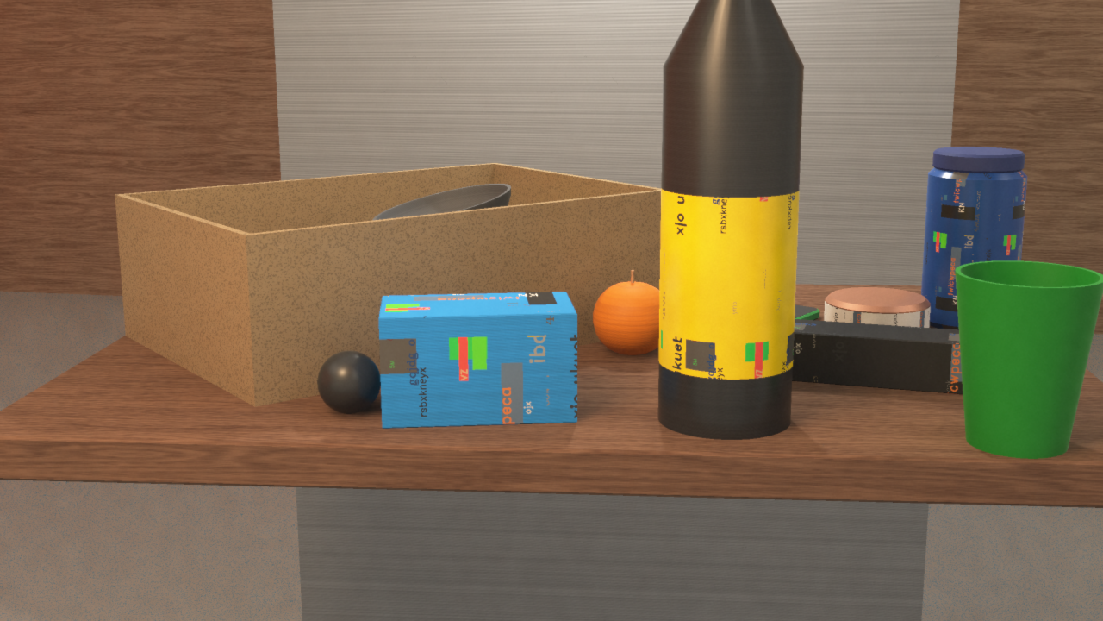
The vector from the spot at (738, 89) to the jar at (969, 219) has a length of 39cm.
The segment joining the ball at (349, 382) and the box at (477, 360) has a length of 9cm.
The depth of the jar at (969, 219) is 110cm.
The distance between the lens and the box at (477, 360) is 87cm.
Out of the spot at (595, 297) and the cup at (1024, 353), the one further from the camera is the spot at (595, 297).
